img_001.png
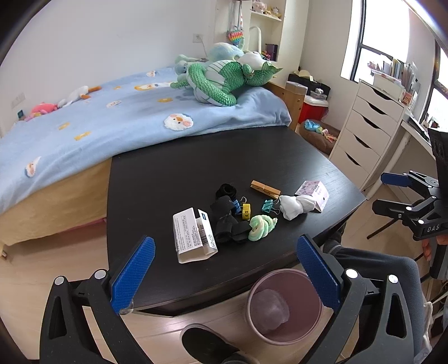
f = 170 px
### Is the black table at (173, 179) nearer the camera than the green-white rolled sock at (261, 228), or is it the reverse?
green-white rolled sock

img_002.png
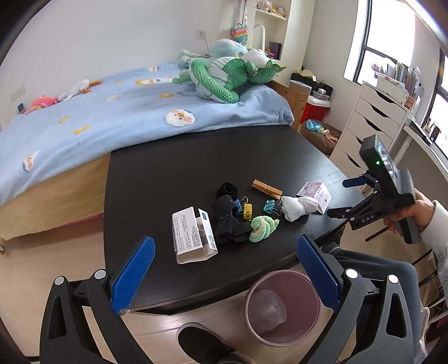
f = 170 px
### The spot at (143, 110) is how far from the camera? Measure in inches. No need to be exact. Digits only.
20

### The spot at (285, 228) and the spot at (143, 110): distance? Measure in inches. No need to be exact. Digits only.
22

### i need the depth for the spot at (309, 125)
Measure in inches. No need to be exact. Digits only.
51

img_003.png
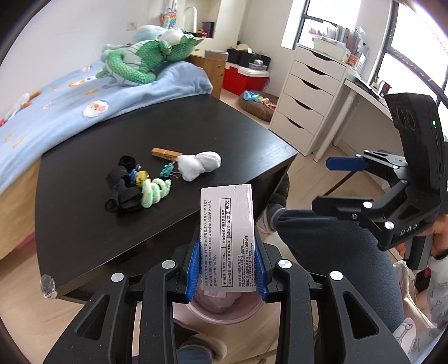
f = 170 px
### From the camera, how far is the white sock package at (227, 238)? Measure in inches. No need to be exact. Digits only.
4

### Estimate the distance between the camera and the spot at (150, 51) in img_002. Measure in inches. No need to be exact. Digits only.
38

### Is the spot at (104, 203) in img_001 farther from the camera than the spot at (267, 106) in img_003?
No

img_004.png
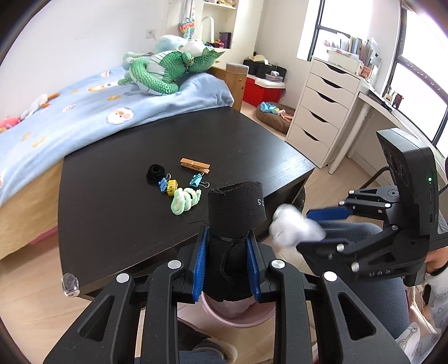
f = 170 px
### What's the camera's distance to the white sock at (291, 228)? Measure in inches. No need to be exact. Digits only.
7

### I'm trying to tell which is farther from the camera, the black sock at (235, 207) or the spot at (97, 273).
spot at (97, 273)

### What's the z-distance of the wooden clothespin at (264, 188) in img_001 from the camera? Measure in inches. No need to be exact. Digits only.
13

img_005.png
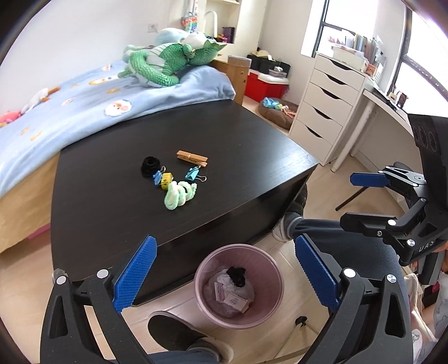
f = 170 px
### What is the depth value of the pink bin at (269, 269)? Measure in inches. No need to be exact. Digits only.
16

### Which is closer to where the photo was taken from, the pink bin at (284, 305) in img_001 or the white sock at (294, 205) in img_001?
white sock

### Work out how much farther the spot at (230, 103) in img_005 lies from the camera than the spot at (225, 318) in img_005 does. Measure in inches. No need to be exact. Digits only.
5

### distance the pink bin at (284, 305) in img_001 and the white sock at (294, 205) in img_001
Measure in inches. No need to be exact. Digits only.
17

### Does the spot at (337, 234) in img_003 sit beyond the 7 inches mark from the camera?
Yes

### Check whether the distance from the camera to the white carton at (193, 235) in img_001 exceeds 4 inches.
Yes

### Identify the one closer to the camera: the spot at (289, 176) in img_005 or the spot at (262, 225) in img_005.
spot at (289, 176) in img_005

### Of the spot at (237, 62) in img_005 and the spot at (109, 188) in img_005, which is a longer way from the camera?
spot at (237, 62) in img_005

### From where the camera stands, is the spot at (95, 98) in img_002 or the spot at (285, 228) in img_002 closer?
spot at (285, 228) in img_002

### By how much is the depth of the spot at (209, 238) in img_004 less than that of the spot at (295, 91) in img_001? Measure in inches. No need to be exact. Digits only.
16

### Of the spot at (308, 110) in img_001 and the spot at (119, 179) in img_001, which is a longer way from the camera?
spot at (308, 110) in img_001

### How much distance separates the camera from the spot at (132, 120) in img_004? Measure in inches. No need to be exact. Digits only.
17

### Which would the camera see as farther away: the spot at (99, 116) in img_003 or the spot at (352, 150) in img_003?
spot at (352, 150) in img_003

